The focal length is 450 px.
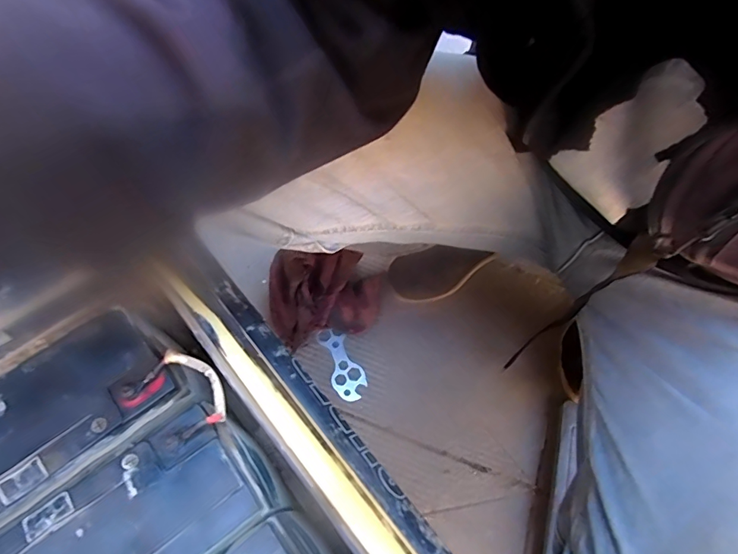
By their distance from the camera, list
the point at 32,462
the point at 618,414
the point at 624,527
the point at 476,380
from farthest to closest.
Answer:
the point at 476,380
the point at 618,414
the point at 624,527
the point at 32,462

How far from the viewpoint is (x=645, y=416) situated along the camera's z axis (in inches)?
13.69

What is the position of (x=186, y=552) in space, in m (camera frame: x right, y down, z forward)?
(-0.093, 0.140, 0.229)

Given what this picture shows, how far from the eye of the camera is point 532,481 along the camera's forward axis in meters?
0.558

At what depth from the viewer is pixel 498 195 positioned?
1.260 ft

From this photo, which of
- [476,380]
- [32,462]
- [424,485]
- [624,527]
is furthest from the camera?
[476,380]

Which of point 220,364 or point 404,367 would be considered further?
point 404,367

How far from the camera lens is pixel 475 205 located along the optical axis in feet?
1.258

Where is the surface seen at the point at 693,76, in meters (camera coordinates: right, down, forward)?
(0.154, -0.095, 0.212)

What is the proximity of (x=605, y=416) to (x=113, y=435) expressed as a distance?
36.0cm

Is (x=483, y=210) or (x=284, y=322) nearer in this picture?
(x=483, y=210)

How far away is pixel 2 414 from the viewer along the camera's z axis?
0.844ft

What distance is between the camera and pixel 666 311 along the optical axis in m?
0.363

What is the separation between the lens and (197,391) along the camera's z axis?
11.17 inches

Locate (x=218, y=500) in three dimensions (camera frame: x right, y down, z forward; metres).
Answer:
(-0.081, 0.120, 0.241)

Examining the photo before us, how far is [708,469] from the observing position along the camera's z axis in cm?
31.4

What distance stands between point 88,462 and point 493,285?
0.565 m

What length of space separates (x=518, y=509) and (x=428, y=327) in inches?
9.95

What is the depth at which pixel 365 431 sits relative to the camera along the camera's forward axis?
1.872ft

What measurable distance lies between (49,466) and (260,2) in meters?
0.261

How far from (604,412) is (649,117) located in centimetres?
24.4

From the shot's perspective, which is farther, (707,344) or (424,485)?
(424,485)

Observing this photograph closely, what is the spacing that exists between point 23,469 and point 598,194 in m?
0.370
